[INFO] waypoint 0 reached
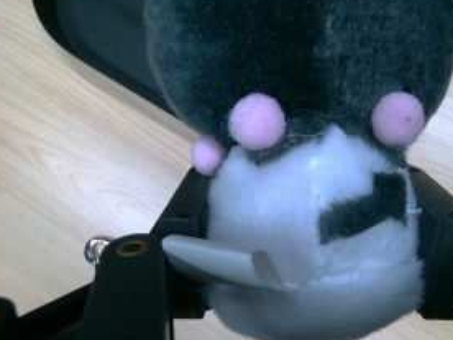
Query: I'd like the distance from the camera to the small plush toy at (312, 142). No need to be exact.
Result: Somewhere near 71 mm.
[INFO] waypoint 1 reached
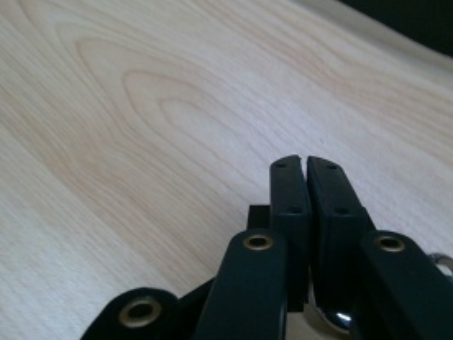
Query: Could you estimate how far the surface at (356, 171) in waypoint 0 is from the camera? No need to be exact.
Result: Roughly 69 mm.
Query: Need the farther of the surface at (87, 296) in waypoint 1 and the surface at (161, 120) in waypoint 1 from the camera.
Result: The surface at (161, 120) in waypoint 1.
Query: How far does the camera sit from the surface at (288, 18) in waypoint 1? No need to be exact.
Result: The depth is 157 mm.
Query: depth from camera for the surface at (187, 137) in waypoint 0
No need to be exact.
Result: Depth: 308 mm.
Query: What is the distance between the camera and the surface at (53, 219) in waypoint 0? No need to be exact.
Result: It's about 332 mm away.
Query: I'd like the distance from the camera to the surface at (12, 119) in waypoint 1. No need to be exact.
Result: Depth: 144 mm.
